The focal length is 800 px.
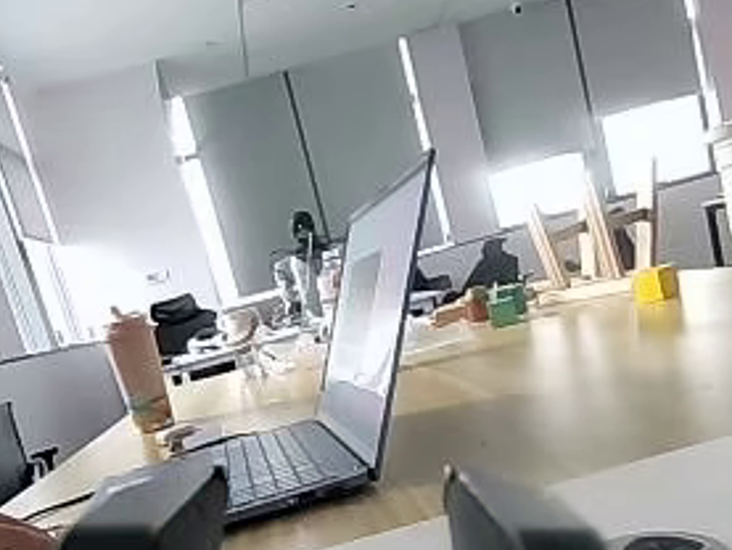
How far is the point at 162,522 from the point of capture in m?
0.070

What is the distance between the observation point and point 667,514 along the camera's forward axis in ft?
1.078

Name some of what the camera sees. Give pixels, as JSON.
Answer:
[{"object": "laptop", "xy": [344, 379]}]

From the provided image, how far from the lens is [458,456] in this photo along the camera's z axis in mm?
531

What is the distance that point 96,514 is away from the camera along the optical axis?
7.2 cm

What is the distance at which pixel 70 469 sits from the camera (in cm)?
84.3

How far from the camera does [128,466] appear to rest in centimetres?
80.3
